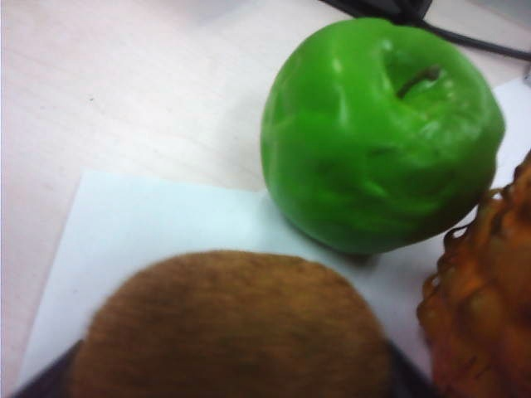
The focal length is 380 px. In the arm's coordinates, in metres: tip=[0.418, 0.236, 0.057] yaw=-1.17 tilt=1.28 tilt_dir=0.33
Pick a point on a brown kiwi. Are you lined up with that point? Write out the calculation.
Brown kiwi: pixel (228, 327)
Going straight down, the gripper lands at: (235, 344)
Gap right in the picture ≈ -0.005 m
Gap up in the picture ≈ -0.004 m
Picture right, in the arm's axes = (cos(yaw), sin(yaw)) = (cos(-1.17), sin(-1.17)) = (0.390, -0.921)
Picture up, in the arm's axes = (-sin(yaw), cos(yaw)) = (0.921, 0.390)
Move = gap right · picture right + gap up · picture up = -0.005 · (0.390, -0.921) + (-0.004) · (0.921, 0.390) = (-0.006, 0.003) m
Goal = tip + move = (0.418, 0.236) + (-0.006, 0.003) = (0.412, 0.239) m
Distance to move = √((-0.006)² + 0.003²) = 0.007 m
Lined up (within 0.02 m)? 0.007 < 0.02, so yes
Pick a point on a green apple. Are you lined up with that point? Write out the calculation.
Green apple: pixel (378, 133)
Going straight down, the gripper lands at: (235, 344)
Gap right in the picture ≈ 0.027 m
Gap up in the picture ≈ 0.044 m
Picture right, in the arm's axes = (cos(yaw), sin(yaw)) = (cos(-1.17), sin(-1.17)) = (0.390, -0.921)
Picture up, in the arm's axes = (-sin(yaw), cos(yaw)) = (0.921, 0.390)
Move = gap right · picture right + gap up · picture up = 0.027 · (0.390, -0.921) + 0.044 · (0.921, 0.390) = (0.051, -0.008) m
Goal = tip + move = (0.418, 0.236) + (0.051, -0.008) = (0.469, 0.228) m
Distance to move = √(0.051² + (-0.008)²) = 0.052 m
Lined up (within 0.02 m)? 0.052 ≥ 0.02, so no
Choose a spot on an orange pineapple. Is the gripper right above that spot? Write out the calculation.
Orange pineapple: pixel (485, 307)
Going straight down, the gripper lands at: (235, 344)
Gap right in the picture ≈ 0.058 m
Gap up in the picture ≈ 0.008 m
Picture right, in the arm's axes = (cos(yaw), sin(yaw)) = (cos(-1.17), sin(-1.17)) = (0.390, -0.921)
Picture up, in the arm's axes = (-sin(yaw), cos(yaw)) = (0.921, 0.390)
Move = gap right · picture right + gap up · picture up = 0.058 · (0.390, -0.921) + 0.008 · (0.921, 0.390) = (0.030, -0.050) m
Goal = tip + move = (0.418, 0.236) + (0.030, -0.050) = (0.448, 0.186) m
Distance to move = √(0.030² + (-0.050)²) = 0.058 m
Lined up (within 0.02 m)? 0.058 ≥ 0.02, so no
